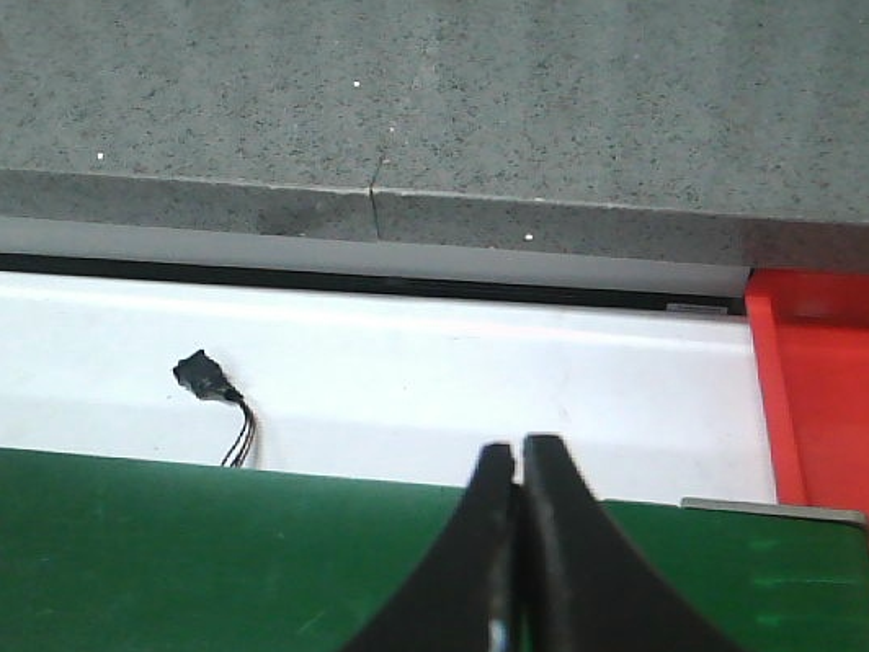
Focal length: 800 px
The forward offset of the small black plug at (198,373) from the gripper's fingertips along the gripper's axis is 328 mm.
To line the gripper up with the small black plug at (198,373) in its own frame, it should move 187 mm left and 144 mm down.
